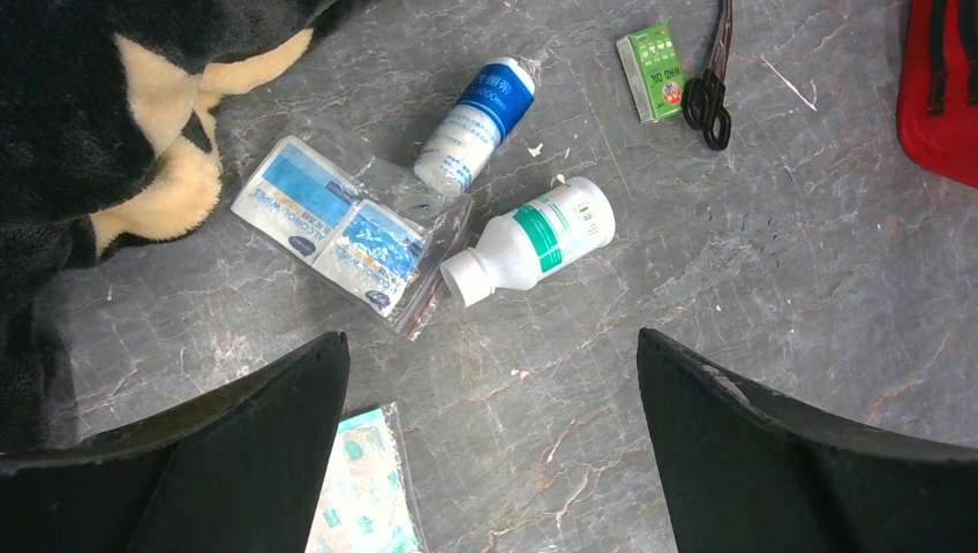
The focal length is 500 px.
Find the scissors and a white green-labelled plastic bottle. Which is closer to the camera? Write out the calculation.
Scissors: pixel (704, 112), depth ≈ 34.3 cm
White green-labelled plastic bottle: pixel (548, 233), depth ≈ 27.6 cm
Depths: 27.6 < 34.3
Closer to the camera: white green-labelled plastic bottle
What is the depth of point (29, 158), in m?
0.145
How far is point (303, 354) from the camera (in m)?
0.119
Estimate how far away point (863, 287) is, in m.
0.427
